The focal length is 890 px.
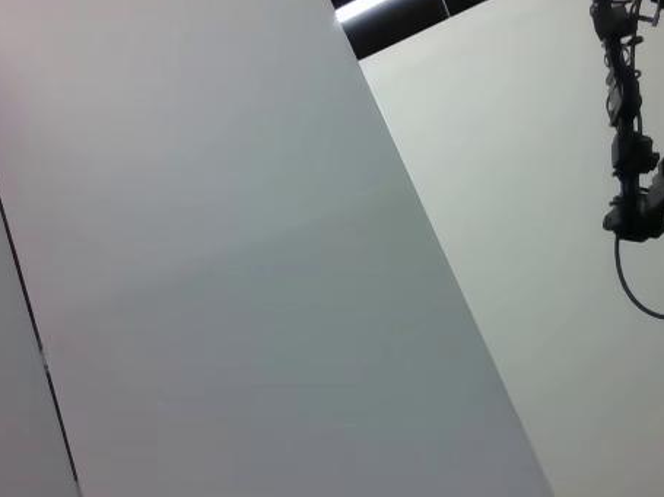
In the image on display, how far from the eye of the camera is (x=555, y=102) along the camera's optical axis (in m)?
2.878

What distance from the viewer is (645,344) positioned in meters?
2.532

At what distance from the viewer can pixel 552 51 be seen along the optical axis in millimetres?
2949

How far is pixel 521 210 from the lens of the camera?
280.0cm

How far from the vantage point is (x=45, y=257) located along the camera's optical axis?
2.906 ft

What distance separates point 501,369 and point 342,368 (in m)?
1.944

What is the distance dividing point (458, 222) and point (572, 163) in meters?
0.395

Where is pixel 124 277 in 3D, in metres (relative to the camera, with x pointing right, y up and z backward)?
(-0.202, -0.028, -0.869)

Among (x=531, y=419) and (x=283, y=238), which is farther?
(x=531, y=419)

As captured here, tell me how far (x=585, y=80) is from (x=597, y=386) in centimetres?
98.8

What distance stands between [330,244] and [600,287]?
195.6 cm

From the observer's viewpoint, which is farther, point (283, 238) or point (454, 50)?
point (454, 50)

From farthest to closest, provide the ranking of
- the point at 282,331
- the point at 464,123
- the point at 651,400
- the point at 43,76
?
the point at 464,123 > the point at 651,400 > the point at 43,76 > the point at 282,331

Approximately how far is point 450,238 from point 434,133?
1.271 feet

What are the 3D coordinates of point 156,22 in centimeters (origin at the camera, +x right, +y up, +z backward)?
(-18.4, 23.8, -93.9)

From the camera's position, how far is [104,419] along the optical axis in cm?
83.6

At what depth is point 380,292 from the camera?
0.829 m

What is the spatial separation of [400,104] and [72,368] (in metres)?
2.374

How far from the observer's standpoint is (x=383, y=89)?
313.9cm

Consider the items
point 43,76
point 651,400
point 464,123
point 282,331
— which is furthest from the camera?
point 464,123

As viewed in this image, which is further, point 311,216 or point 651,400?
point 651,400

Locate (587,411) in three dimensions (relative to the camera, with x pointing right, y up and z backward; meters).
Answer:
(0.726, -0.466, -2.541)

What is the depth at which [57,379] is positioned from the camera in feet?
2.791
